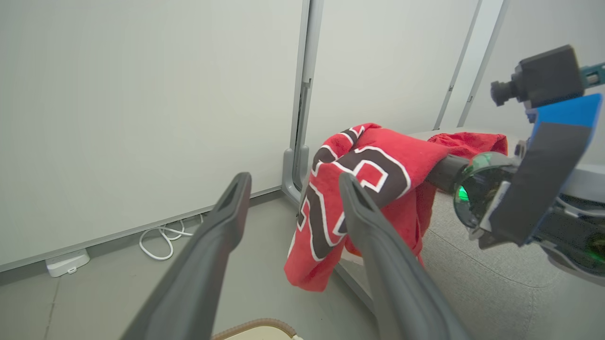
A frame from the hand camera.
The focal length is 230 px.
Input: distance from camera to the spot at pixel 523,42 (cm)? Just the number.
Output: 101.3
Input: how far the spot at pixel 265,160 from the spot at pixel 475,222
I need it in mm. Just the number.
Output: 763
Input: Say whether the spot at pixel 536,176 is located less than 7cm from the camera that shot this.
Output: No.
